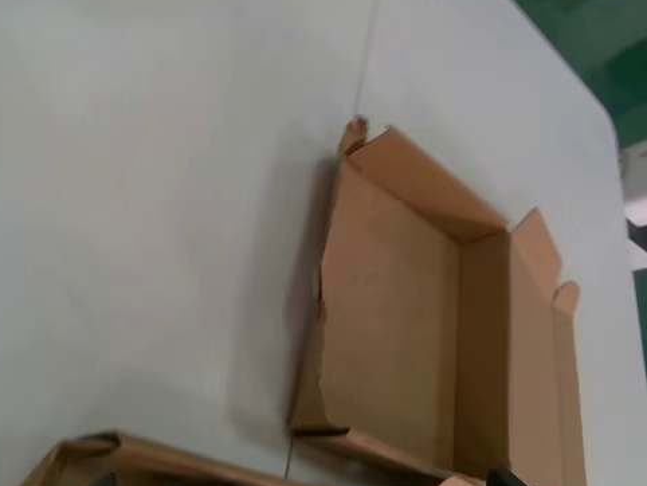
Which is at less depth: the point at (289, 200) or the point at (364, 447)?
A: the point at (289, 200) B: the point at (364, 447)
B: the point at (364, 447)
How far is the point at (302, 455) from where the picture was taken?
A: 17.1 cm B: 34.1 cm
B: 34.1 cm
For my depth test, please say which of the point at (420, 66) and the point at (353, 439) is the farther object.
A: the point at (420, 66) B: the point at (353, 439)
A: the point at (420, 66)
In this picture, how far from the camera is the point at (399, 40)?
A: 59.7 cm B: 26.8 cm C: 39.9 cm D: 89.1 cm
A: 59.7 cm
